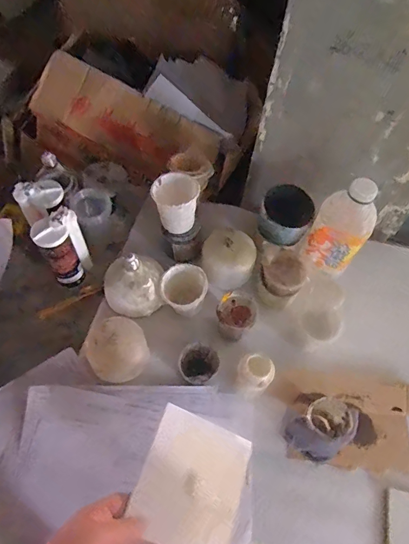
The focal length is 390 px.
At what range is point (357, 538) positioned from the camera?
525 mm

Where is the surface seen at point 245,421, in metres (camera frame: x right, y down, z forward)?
(0.066, 0.242, 0.609)

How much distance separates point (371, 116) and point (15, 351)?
0.71 meters

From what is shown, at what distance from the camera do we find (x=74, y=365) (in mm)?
632

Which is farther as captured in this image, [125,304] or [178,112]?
[178,112]

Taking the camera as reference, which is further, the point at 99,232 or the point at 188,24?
the point at 188,24

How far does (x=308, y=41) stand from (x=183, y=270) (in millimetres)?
391

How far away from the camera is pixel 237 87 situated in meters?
1.10

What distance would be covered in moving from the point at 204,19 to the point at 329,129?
504 millimetres

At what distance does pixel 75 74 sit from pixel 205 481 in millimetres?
796

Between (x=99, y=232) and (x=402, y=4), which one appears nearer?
(x=402, y=4)

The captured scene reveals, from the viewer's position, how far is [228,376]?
24.94 inches

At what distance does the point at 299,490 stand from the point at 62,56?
90.0cm

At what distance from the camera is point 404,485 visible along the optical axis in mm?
565

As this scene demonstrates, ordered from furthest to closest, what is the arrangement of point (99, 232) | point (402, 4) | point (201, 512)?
point (99, 232) → point (402, 4) → point (201, 512)

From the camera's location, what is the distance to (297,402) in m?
0.61

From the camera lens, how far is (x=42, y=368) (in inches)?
24.52

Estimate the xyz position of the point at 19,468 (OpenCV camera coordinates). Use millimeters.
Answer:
(-271, 289, 555)

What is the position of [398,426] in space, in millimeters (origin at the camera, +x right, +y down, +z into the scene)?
(315, 251, 610)

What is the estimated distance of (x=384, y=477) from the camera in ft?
1.87

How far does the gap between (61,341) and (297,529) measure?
18.78 inches

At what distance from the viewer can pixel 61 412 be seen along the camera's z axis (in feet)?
1.93

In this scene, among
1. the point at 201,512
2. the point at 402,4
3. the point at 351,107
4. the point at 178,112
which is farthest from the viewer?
the point at 178,112
